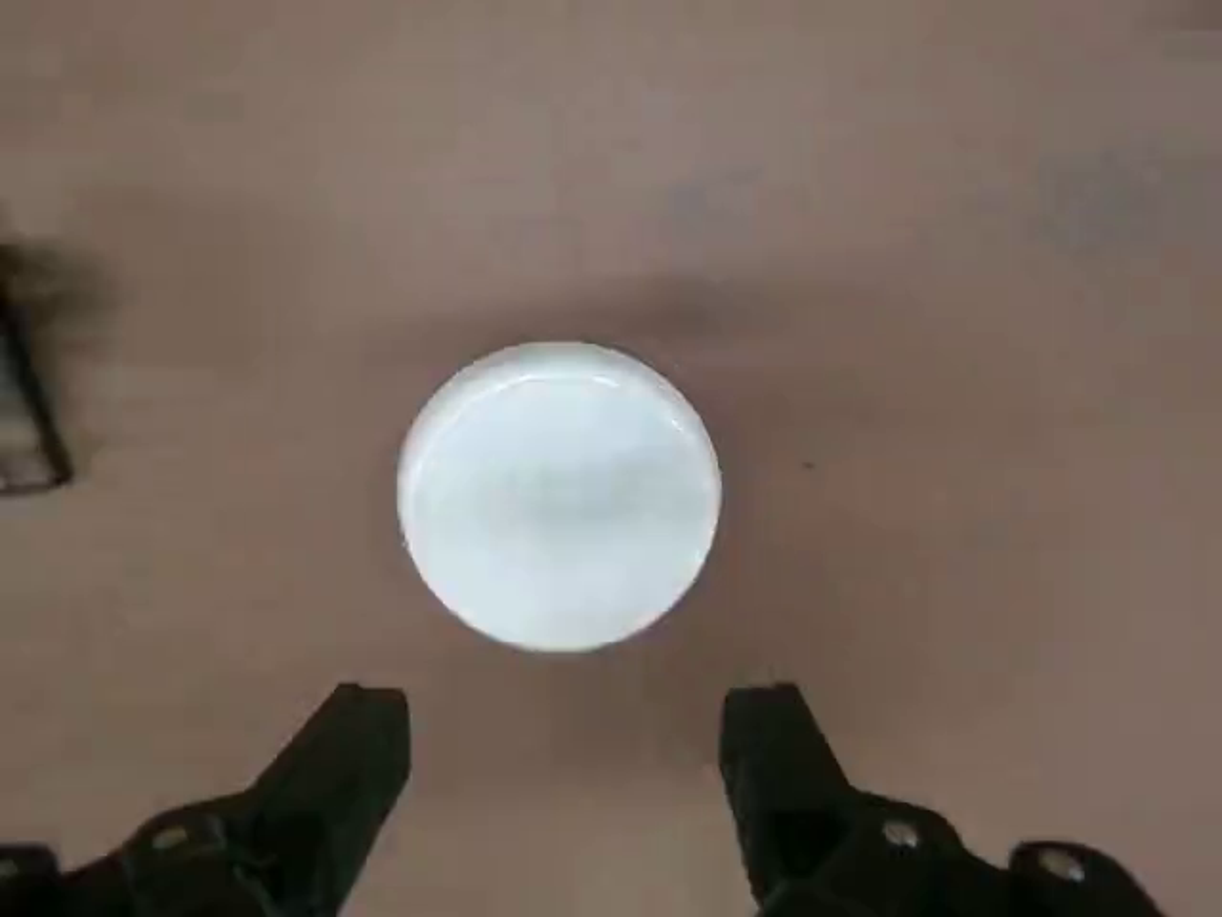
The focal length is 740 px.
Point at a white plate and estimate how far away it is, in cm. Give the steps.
Location: (562, 478)
Edges: (398, 496), (718, 496)
Apparent span = 718 - 398 = 320 px
Physical span ~ 16.8 cm
Distance from the camera = focal length * physical span / apparent span = 740 * 16.8 / 320 = 38.9 cm
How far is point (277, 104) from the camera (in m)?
0.361
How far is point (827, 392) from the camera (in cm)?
41.2
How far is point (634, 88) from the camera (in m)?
0.363
